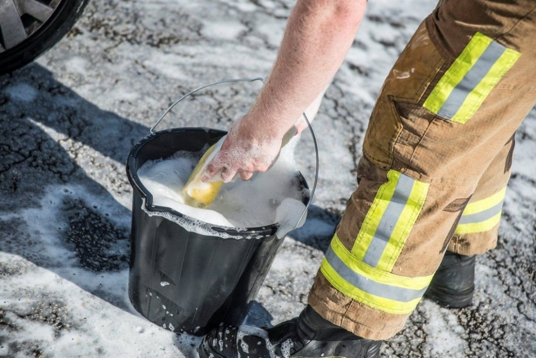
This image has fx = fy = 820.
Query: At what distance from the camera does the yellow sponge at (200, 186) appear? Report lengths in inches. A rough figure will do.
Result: 51 inches
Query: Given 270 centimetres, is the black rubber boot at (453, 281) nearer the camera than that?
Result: yes
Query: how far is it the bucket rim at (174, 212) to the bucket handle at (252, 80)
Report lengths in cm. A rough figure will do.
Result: 27 centimetres
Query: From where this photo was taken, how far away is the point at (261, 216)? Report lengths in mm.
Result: 1347 millimetres
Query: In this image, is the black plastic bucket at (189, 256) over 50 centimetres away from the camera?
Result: yes
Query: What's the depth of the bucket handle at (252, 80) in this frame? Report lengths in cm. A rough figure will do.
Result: 133 centimetres
